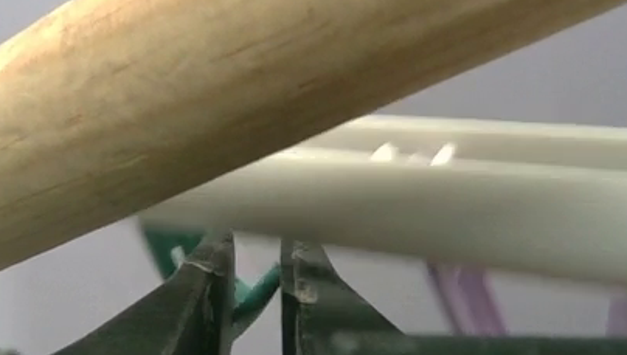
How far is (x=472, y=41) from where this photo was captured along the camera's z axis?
63 mm

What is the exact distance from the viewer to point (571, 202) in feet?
0.32

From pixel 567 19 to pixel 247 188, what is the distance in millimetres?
65

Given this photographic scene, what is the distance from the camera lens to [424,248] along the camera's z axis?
0.344 ft

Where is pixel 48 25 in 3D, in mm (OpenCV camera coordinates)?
(-31, -18, 77)

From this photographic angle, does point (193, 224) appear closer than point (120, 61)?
No

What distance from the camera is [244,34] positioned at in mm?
65

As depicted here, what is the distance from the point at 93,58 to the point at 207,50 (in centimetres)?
1.4

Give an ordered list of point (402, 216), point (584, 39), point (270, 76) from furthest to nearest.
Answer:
1. point (584, 39)
2. point (402, 216)
3. point (270, 76)

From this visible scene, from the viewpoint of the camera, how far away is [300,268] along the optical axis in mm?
112

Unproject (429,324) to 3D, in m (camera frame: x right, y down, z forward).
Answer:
(0.101, 0.130, 0.601)

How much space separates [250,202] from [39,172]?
4.3 centimetres

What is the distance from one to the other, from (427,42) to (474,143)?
54 mm

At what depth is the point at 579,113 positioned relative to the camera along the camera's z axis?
17.55 inches

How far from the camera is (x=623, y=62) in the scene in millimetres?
412

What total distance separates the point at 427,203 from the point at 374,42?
1.78 inches

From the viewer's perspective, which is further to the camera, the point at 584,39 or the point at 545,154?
the point at 584,39

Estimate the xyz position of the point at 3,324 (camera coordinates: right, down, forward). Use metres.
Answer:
(-0.265, 0.126, 0.566)

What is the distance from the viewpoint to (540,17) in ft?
0.20

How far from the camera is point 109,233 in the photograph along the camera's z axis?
0.64 meters

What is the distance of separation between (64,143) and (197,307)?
0.03 m

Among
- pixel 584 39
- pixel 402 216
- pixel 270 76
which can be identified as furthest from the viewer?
pixel 584 39
